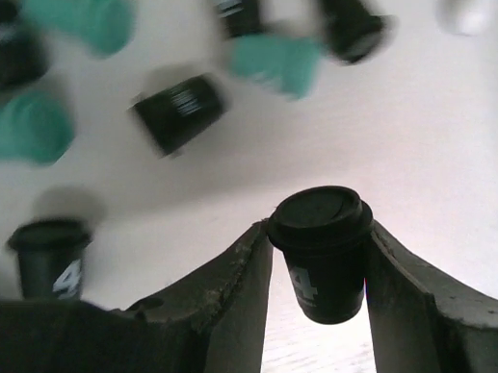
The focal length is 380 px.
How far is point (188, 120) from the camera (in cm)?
19.0
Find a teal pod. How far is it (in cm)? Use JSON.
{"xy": [29, 129], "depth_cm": 17.6}
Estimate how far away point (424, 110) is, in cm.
23.7
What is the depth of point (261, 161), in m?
0.22
